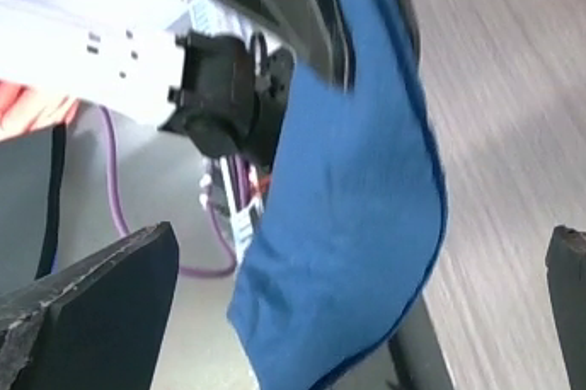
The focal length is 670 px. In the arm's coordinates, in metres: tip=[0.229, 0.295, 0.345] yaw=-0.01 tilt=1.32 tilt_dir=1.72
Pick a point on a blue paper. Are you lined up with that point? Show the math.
Blue paper: at (343, 254)
Spot straight below the gripper: (417, 269)
Offset right in the image ≈ -0.027 m
Offset up in the image ≈ 0.009 m
Image right, in the arm's axes = (cos(yaw), sin(yaw)) = (cos(-0.01), sin(-0.01)) = (1.000, -0.010)
Image up, in the arm's axes = (-sin(yaw), cos(yaw)) = (0.010, 1.000)
Move = offset right * image right + offset up * image up = -0.027 * (1.000, -0.010) + 0.009 * (0.010, 1.000) = (-0.027, 0.009) m
Target = tip + move = (0.229, 0.295) + (-0.027, 0.009) = (0.202, 0.304) m
Length of the move = sqrt((-0.027)^2 + 0.009^2) = 0.028 m
Lined up (within 0.02 m)? 0.028 >= 0.02, so no
